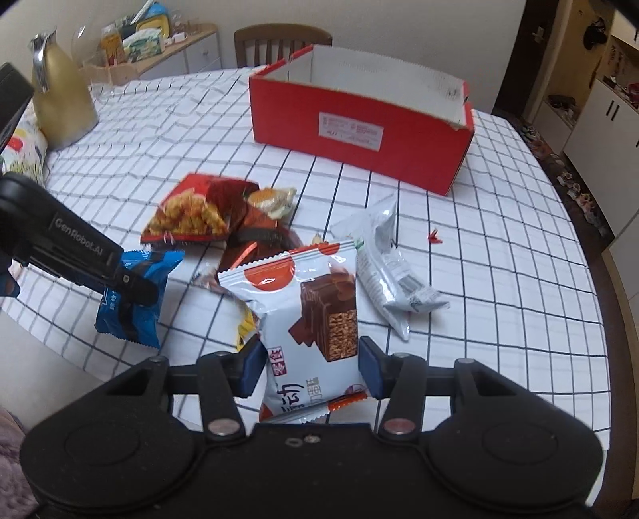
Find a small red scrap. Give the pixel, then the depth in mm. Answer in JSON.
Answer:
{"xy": [434, 236], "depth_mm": 308}

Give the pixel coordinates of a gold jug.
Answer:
(60, 104)

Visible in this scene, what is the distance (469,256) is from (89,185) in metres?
0.542

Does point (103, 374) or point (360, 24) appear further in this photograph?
point (360, 24)

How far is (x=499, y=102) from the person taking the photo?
2176mm

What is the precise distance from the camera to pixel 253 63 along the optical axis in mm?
1067

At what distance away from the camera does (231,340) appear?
0.787 ft

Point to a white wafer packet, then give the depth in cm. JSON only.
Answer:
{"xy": [308, 296], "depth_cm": 13.0}

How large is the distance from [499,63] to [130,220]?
4.689 feet

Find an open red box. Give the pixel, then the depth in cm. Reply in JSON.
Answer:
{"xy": [360, 128], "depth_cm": 31.8}

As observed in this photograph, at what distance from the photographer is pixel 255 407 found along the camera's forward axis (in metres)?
0.208

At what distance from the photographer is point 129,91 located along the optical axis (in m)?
0.564

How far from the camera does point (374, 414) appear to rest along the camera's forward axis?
20.5cm

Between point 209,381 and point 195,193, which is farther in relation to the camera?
point 195,193

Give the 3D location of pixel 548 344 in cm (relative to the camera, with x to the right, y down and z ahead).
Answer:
(25.2, 7.8, 23.9)

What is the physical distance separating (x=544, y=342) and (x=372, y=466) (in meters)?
0.307

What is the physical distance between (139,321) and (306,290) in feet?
0.467

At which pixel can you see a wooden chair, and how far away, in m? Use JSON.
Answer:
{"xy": [280, 40], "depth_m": 0.960}

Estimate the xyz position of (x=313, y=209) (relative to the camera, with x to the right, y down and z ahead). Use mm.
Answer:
(0, -70, 327)

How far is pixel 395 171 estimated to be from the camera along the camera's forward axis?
35.1 centimetres

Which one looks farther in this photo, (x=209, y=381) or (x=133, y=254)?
(x=133, y=254)

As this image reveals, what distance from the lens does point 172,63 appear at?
0.737m

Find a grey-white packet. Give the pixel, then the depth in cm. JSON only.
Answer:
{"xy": [391, 272], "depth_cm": 24.5}
